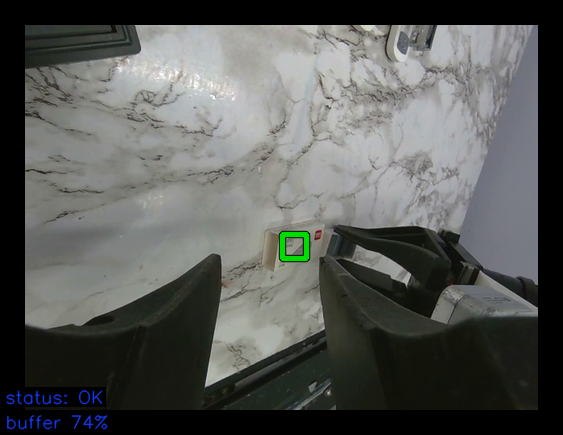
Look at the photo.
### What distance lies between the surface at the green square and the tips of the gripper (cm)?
Around 9.5 centimetres to the surface at the green square.

